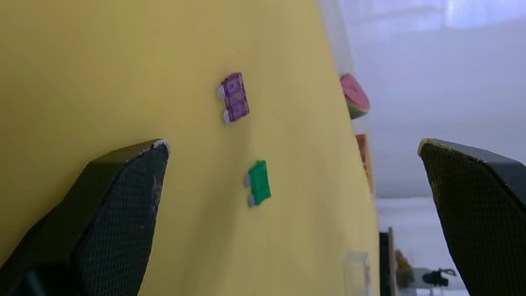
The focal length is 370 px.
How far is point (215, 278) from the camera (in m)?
0.127
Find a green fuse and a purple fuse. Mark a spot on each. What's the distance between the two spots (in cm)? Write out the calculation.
Green fuse: at (256, 180), depth ≈ 17.1 cm
Purple fuse: at (231, 90), depth ≈ 15.6 cm
Gap across the image ≈ 4.1 cm
Depth gap = 17.1 - 15.6 = 1.5 cm
Total distance = √(gap across the image² + depth gap²) = √(4.1² + 1.5²) = 4.4 cm
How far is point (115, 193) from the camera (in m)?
0.067
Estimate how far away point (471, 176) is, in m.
0.077
